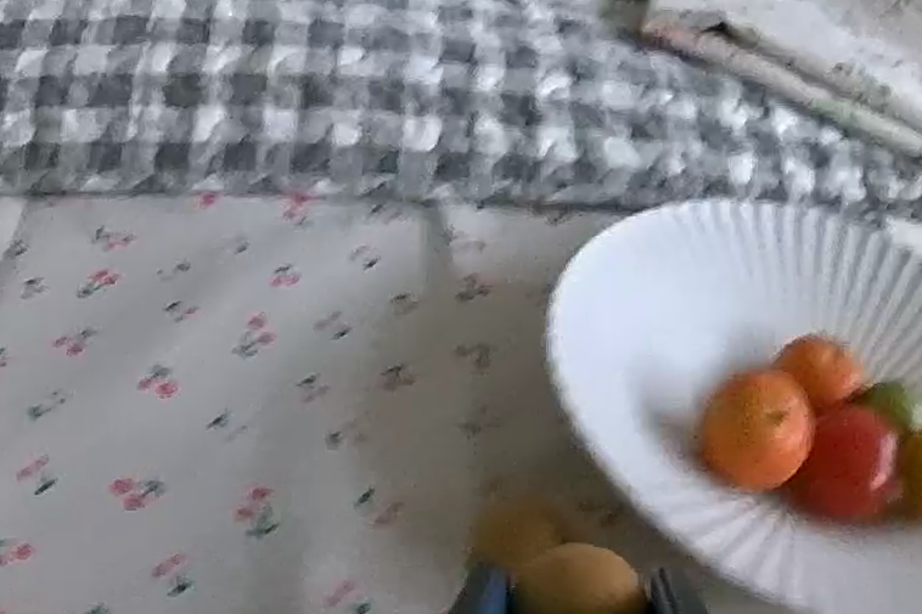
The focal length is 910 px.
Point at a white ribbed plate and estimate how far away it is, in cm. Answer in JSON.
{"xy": [717, 274], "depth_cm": 35.7}
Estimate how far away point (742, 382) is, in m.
0.29
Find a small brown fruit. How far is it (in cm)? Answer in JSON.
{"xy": [518, 529], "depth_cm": 25.5}
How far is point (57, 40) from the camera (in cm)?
34.8
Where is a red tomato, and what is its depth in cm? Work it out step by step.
Pixel: (850, 462)
Edge pixels: (826, 520), (874, 412)
Size in the image = √((874 - 826)² + (520 - 412)²) = 118 px
Physical size ≈ 4.0 cm
Distance from the camera = focal length · physical size / size in the image = 910 · 4.0 / 118 = 30.8 cm
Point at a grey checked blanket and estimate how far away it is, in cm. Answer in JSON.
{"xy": [169, 31], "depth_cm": 36.6}
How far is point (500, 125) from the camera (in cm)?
39.8
